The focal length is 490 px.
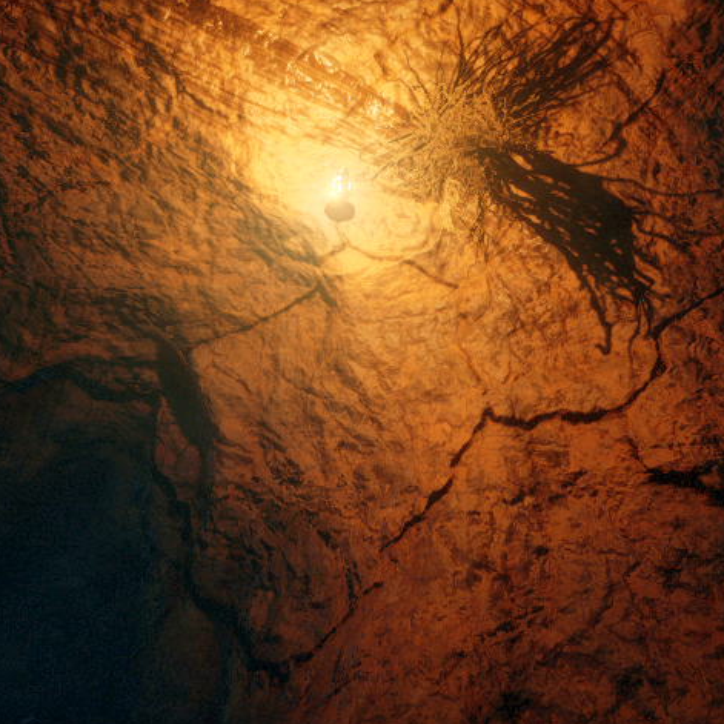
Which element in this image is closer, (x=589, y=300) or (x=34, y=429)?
(x=589, y=300)

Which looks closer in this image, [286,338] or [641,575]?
[641,575]

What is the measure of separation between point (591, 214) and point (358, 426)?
10.5ft

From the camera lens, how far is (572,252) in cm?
444

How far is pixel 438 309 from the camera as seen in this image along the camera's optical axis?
5.17 metres

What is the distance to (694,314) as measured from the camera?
12.3 ft

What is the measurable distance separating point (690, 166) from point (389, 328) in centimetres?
320

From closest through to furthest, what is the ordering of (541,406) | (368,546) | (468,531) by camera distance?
(468,531), (541,406), (368,546)

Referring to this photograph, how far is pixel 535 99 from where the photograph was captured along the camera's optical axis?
3768mm

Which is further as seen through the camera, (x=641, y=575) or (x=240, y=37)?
(x=240, y=37)

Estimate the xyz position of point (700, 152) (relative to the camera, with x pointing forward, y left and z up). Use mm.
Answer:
(3790, -2898, 1790)

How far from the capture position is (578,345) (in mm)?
4372

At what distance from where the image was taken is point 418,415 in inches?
199

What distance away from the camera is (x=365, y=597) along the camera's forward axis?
456 cm

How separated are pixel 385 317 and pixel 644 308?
8.32 feet

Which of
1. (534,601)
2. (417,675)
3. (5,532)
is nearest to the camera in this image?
(417,675)

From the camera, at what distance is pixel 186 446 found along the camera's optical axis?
261 inches

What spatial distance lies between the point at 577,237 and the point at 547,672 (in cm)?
348

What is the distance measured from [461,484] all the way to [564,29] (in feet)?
12.6

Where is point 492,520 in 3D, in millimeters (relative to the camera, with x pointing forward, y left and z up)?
(4040, -1074, -1263)

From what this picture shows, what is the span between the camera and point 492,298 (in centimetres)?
493

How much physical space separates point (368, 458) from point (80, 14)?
14.8ft

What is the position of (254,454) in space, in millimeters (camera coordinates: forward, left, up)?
(6088, 1232, -1050)
